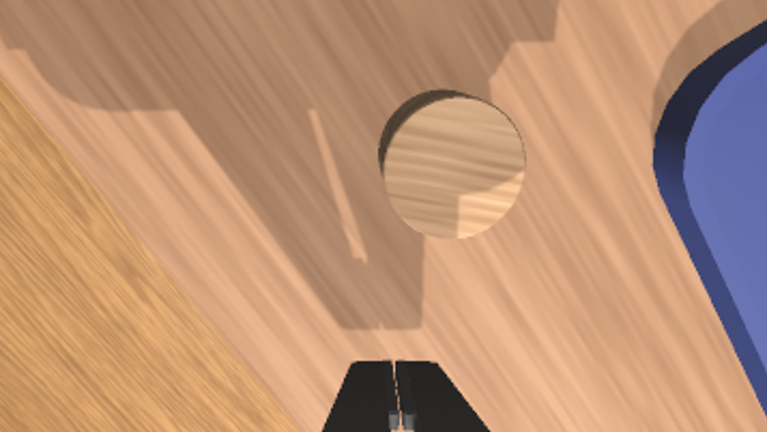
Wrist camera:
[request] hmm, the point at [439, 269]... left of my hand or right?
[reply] I'm going with right.
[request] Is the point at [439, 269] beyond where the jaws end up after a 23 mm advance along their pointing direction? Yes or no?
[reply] no
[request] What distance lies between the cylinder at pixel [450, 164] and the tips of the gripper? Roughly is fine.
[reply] Around 5 cm to the cylinder at pixel [450, 164].
